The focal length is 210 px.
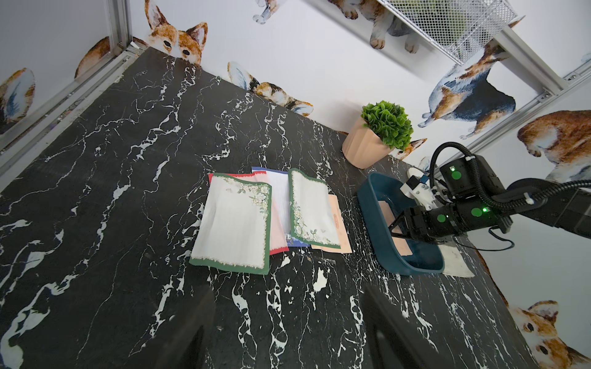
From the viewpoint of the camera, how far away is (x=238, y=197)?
386mm

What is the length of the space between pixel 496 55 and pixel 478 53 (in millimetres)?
59

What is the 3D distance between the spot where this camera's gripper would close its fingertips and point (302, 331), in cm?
27.5

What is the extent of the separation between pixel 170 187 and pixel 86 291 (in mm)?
158

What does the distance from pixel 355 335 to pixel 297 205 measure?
0.23 metres

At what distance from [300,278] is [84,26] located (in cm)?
62.3

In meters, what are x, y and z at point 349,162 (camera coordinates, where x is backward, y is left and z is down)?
(-0.641, -0.187, -0.051)

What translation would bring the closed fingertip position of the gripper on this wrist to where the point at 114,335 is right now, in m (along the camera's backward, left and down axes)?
(-0.133, 0.193, 0.110)

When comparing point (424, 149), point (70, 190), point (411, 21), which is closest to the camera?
point (70, 190)

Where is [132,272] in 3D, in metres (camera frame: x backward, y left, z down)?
(-0.264, 0.201, 0.111)

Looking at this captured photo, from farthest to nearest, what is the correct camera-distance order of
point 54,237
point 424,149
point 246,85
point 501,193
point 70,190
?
point 424,149 → point 246,85 → point 501,193 → point 70,190 → point 54,237

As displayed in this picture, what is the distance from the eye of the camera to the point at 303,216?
0.42 metres

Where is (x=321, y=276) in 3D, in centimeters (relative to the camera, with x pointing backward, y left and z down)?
(-38.0, -5.9, 16.7)

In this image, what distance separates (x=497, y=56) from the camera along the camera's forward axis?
58.5 centimetres

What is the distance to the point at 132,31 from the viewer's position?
522mm

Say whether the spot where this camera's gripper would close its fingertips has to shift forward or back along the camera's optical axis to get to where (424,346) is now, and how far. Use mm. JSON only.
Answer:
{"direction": "back", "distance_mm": 34}

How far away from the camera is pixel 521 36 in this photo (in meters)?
0.55

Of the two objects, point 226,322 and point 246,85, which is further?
point 246,85

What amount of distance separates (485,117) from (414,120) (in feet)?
0.82

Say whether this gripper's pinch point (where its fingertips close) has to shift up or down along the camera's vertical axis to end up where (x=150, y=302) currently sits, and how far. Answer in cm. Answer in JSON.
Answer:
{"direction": "down", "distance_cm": 9.2}

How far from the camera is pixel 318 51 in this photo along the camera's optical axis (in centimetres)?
56.8

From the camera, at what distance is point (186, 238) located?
0.32 metres

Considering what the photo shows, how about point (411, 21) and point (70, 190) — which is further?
point (411, 21)

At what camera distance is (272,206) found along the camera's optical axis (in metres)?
0.41

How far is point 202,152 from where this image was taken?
414 millimetres

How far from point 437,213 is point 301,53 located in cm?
50.0

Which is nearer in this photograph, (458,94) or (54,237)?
(54,237)
